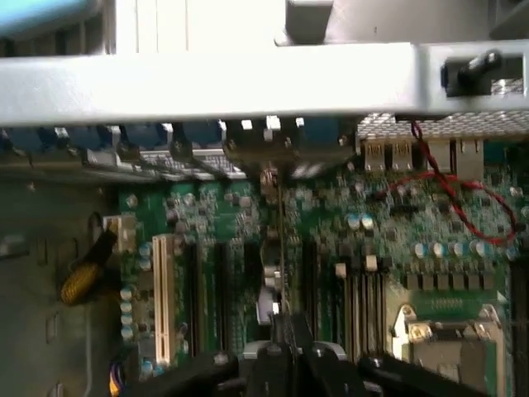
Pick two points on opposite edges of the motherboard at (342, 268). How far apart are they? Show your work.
True size ≈ 28.2 cm
Edge pixels: (121, 268), (523, 268)
Size in pixels = 523 − 121 = 402 px
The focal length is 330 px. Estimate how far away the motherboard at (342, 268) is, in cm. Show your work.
Distance from the camera = focal length × true size ÷ size in pixels = 330 × 28.2 ÷ 402 = 23.1 cm
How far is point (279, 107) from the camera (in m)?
0.080
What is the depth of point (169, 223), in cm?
23.4
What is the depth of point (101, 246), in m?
0.179
